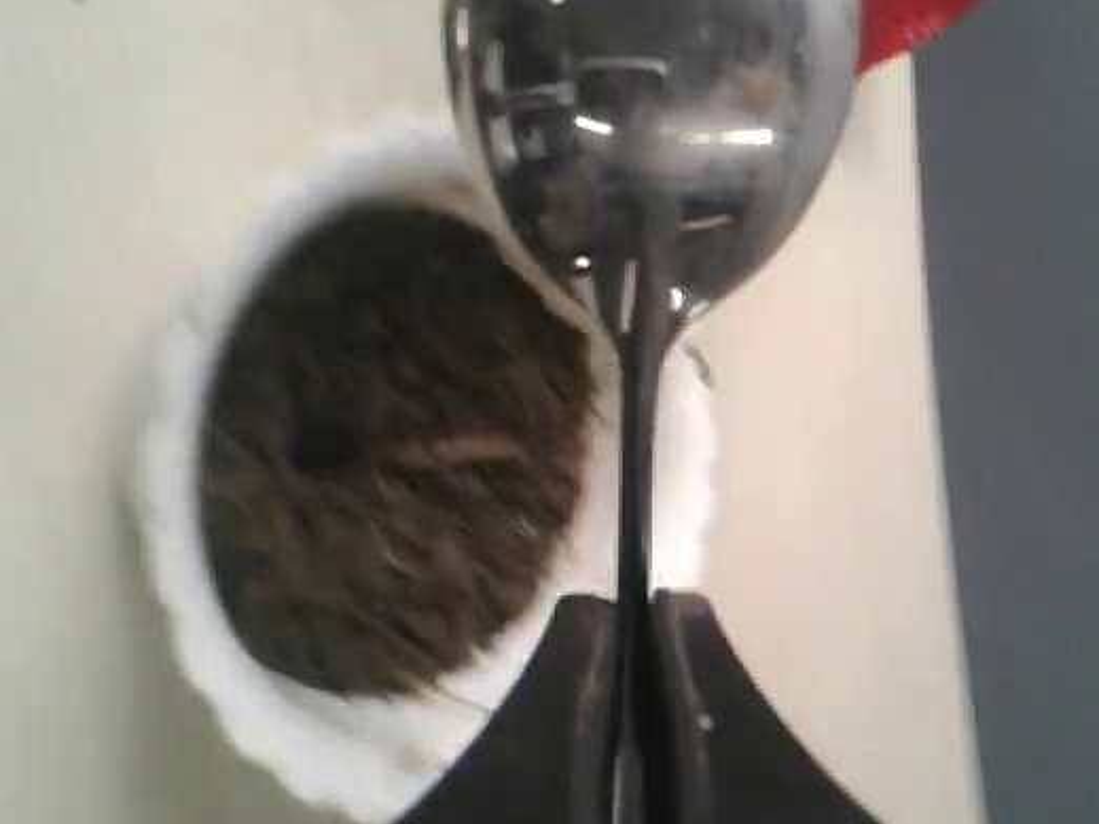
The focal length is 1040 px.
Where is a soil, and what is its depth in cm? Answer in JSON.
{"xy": [399, 424], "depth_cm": 22.4}
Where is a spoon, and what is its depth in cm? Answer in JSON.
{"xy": [653, 79], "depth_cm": 9.8}
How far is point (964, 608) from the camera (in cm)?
50.7
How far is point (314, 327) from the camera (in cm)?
21.1
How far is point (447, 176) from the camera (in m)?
0.21
